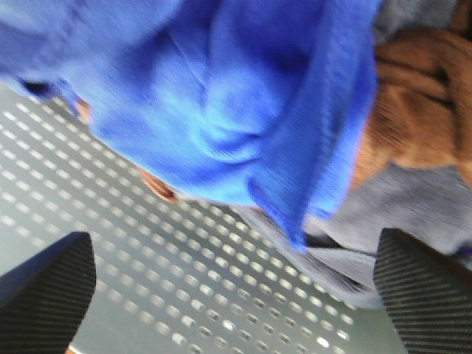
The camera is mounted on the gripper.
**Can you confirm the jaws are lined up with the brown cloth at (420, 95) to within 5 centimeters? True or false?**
False

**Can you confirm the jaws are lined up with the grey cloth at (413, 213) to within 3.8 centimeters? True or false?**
False

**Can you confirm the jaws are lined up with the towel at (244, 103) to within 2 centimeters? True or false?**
False

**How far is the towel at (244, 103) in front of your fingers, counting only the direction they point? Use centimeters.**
6.8 centimeters

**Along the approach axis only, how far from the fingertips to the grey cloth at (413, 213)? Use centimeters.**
5.6 centimeters

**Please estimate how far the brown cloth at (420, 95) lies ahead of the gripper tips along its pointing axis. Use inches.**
2.3 inches

